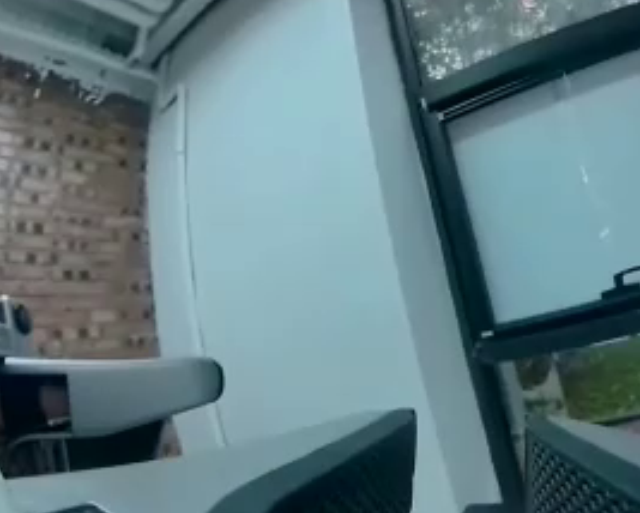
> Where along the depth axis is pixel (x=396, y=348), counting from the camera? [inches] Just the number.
40.5
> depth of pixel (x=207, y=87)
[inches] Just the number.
75.5
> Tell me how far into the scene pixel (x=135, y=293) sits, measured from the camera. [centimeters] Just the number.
218.8
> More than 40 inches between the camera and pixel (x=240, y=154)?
Yep
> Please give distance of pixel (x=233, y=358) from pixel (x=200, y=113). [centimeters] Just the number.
122.1
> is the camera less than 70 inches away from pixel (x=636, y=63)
Yep
